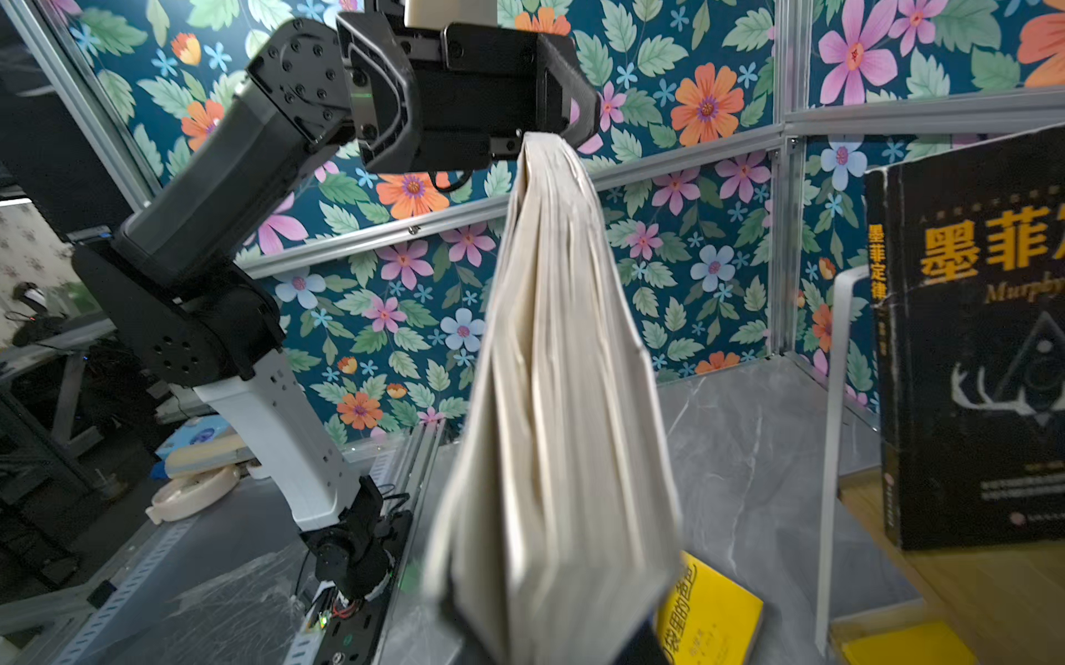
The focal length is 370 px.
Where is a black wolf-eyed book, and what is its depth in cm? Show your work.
Pixel: (967, 211)
Opposite edges: (964, 148), (982, 544)
Size in the image = √((982 - 964)² + (544 - 148)²) = 396 px
True size ≈ 21.3 cm
Distance = focal length × true size / size in the image = 370 × 21.3 / 396 = 19.9 cm
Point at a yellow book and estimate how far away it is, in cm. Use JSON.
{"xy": [708, 622], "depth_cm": 8.2}
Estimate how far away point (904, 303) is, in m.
0.196
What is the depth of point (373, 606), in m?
0.481
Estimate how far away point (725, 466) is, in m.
0.555
